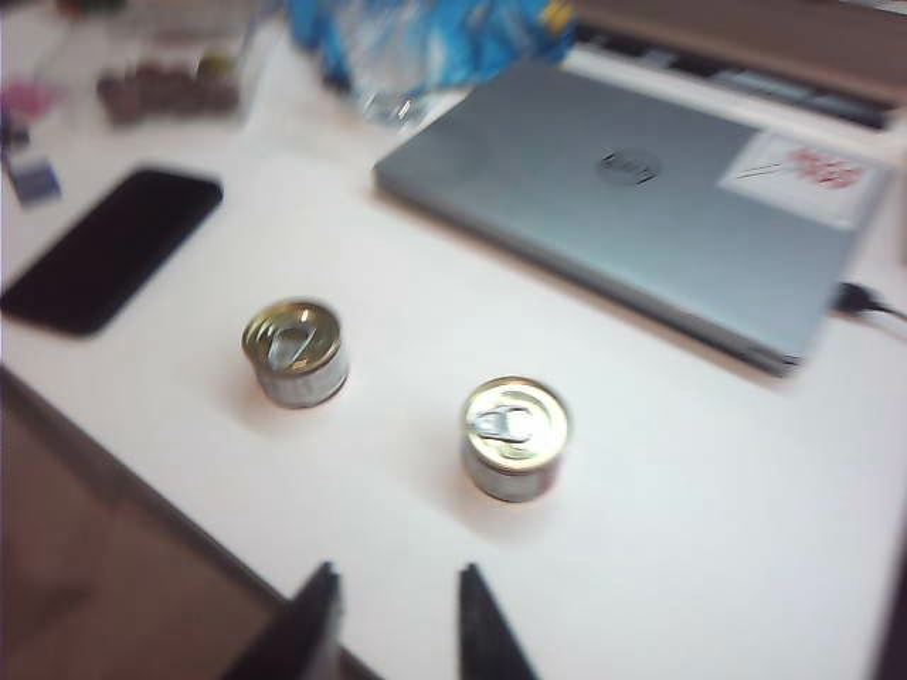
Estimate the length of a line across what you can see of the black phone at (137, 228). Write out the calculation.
Actual size ~ 15.8 cm
Edge pixels: (40, 322), (191, 177)
Size in pixels = sqrt((191 - 40)**2 + (322 - 177)**2) = 209 px
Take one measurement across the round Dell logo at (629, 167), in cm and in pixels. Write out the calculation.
Actual size ~ 4.5 cm
Edge pixels: (598, 167), (659, 167)
Size in pixels = 659 - 598 = 61 px
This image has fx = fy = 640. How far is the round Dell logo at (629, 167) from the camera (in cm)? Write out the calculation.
Depth = focal length * actual size / size in pixels = 640 * 4.5 / 61 = 47.2 cm
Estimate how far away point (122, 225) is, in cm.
46.9
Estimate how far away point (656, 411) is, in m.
0.368
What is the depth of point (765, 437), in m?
0.356
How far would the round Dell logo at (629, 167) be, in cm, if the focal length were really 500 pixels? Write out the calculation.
Depth = focal length * actual size / size in pixels = 500 * 4.5 / 61 = 36.9 cm
